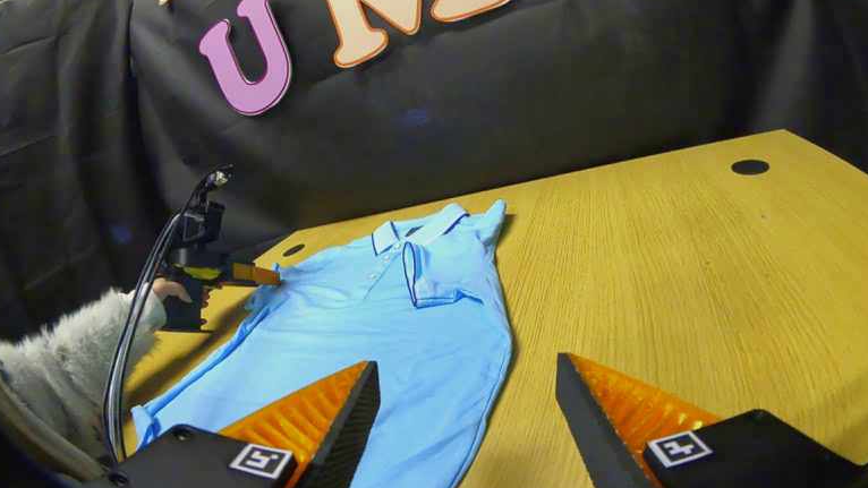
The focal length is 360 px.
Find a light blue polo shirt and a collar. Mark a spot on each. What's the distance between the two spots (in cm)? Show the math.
Light blue polo shirt: at (389, 299), depth ≈ 39.8 cm
Collar: at (434, 223), depth ≈ 57.5 cm
Difference across the image ≈ 9.9 cm
Depth difference = 57.5 - 39.8 = 17.7 cm
Total distance = √(difference across the image² + depth difference²) = √(9.9² + 17.7²) = 20.3 cm
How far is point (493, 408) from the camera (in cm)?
20.8
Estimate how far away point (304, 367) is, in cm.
30.6
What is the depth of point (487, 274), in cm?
36.2
